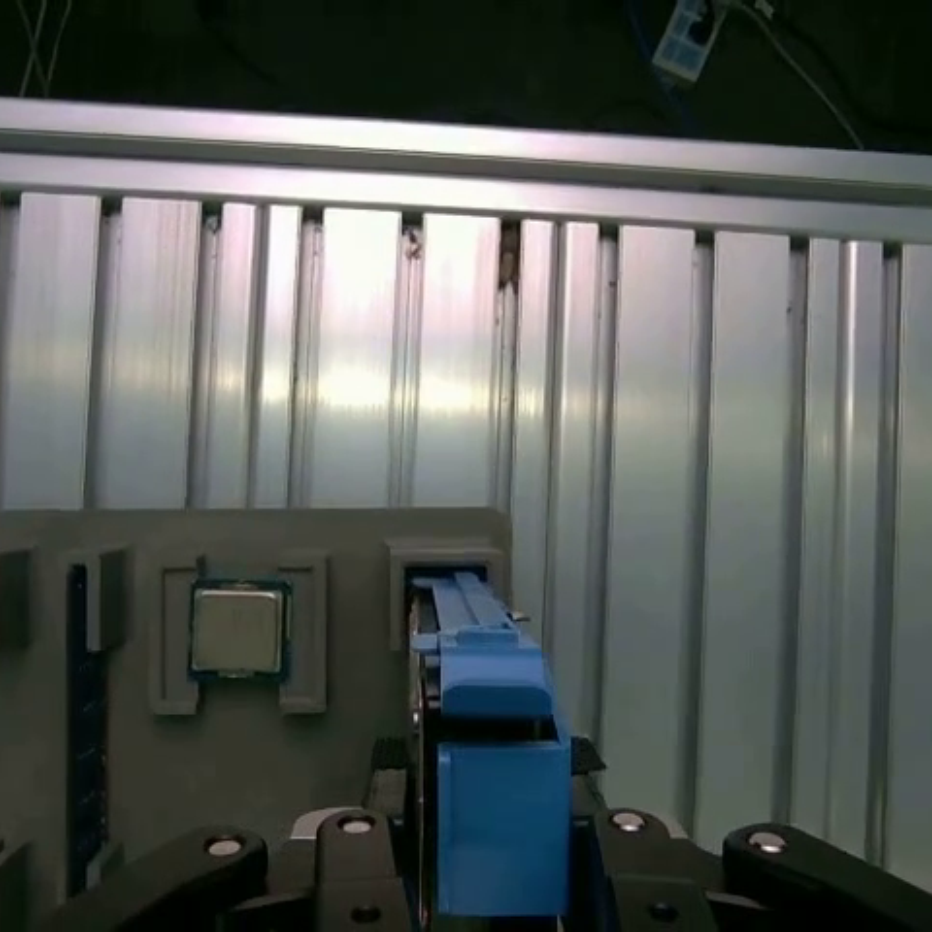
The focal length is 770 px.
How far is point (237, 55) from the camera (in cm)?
114.0
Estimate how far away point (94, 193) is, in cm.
30.7
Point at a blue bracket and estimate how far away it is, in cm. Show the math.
Pixel: (503, 791)
Edge pixels: (438, 751), (567, 738)
Size in pixels = √((567 - 438)² + (751 - 738)²) = 130 px
True size ≈ 2.1 cm
Depth = focal length · true size / size in pixels = 770 · 2.1 / 130 = 12.4 cm
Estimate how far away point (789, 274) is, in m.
0.320
